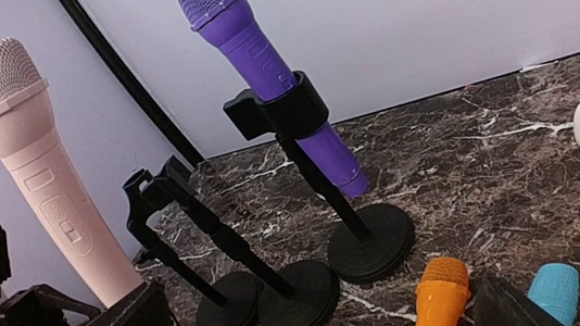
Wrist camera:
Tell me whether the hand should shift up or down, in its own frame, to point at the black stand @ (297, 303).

Down.

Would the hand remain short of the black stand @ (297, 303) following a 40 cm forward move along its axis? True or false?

False.

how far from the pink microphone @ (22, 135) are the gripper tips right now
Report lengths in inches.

6.2 in.

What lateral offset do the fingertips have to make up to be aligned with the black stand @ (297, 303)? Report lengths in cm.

3.0 cm left.

